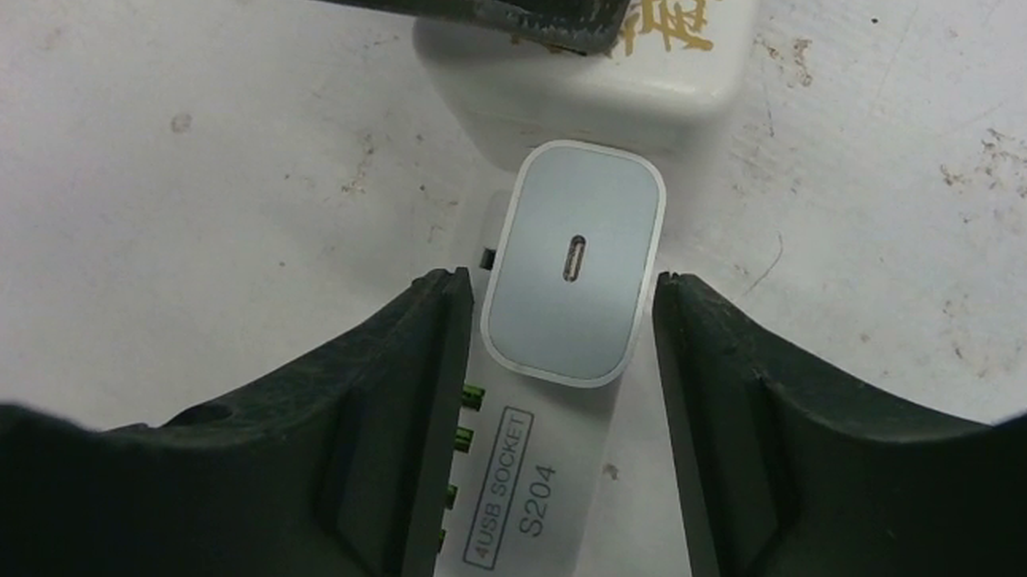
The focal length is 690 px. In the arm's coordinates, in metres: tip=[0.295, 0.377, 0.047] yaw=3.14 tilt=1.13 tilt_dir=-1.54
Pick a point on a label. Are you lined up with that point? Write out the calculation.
Label: at (515, 420)
Going straight down, the gripper lands at: (559, 285)
Error right in the image ~ -0.008 m
Error up in the image ~ -0.028 m
Image right, in the arm's axes = (cos(yaw), sin(yaw)) = (cos(3.14), sin(3.14)) = (-1.000, 0.002)
Image up, in the arm's axes = (-sin(yaw), cos(yaw)) = (-0.002, -1.000)
Move = error right * image right + error up * image up = -0.008 * (-1.000, 0.002) + (-0.028) * (-0.002, -1.000) = (0.008, 0.028) m
New position = tip + move = (0.295, 0.377) + (0.008, 0.028) = (0.303, 0.405) m
Length of the move = sqrt(0.008**2 + 0.028**2) = 0.029 m
Lined up (within 0.02 m)? 0.029 >= 0.02, so no
